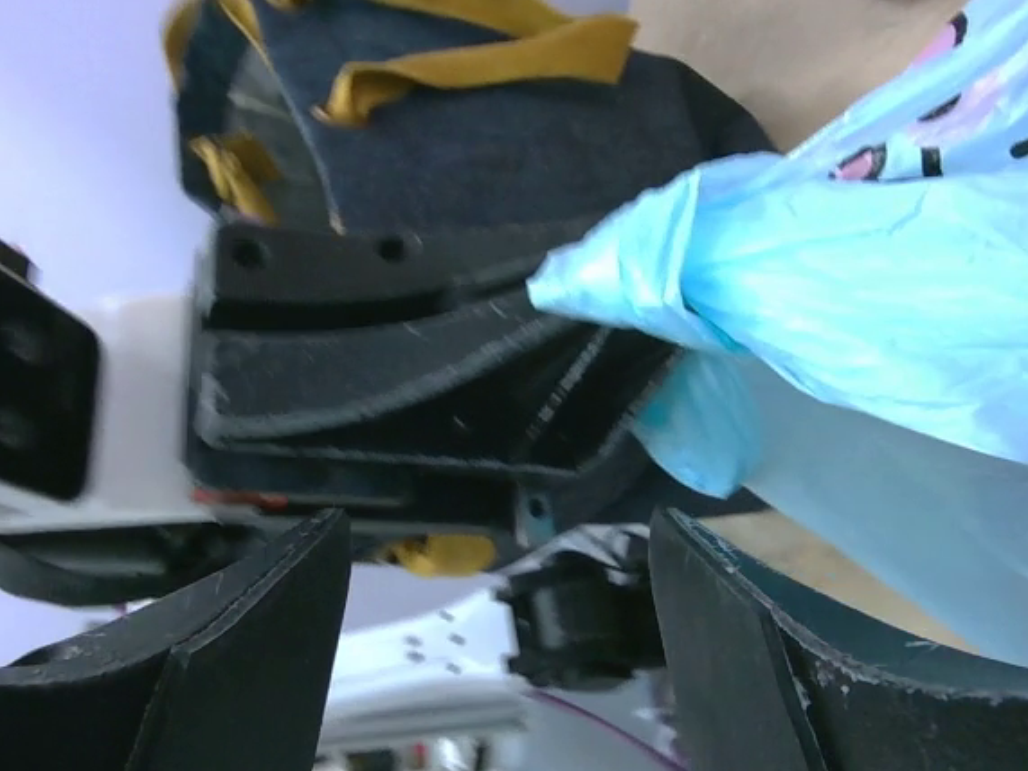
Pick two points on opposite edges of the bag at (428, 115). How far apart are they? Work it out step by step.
Real size ≈ 39.0 cm
Endpoints: (177, 115), (749, 115)
Size in the image = 749 − 177 = 572 px
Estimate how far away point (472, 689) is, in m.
0.470
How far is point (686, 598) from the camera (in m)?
0.119
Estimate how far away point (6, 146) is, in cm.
56.0
